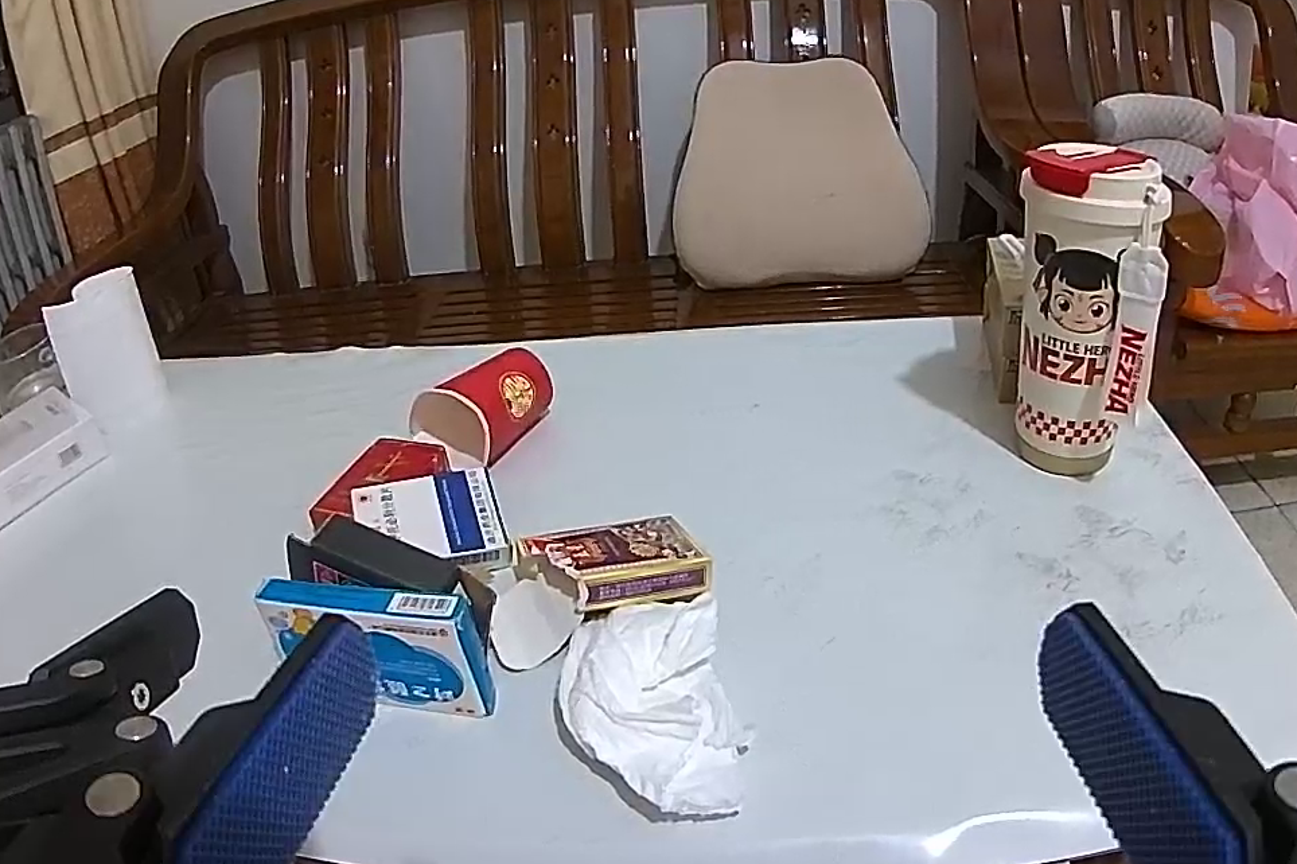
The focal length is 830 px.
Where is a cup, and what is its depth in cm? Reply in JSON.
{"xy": [494, 403], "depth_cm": 52.1}
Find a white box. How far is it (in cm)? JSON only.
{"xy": [45, 463], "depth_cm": 51.1}
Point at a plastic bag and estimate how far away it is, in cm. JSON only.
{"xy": [1286, 190], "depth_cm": 100.9}
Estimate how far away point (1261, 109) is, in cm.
139.1
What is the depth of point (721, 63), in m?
1.388
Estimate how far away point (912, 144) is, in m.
1.520
